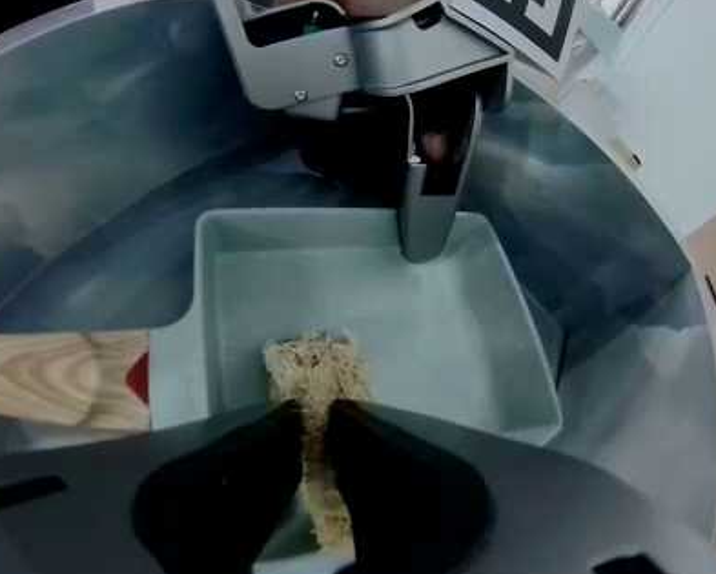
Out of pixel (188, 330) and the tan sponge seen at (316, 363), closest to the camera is pixel (188, 330).
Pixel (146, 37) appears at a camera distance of 7.7 centimetres.
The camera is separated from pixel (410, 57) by 8.1 centimetres.
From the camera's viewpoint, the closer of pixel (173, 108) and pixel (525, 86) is pixel (173, 108).
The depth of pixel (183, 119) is 13.3 centimetres.
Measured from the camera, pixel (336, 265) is 18.0 centimetres away.
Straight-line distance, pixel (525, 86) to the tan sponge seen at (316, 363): 21.0 centimetres.
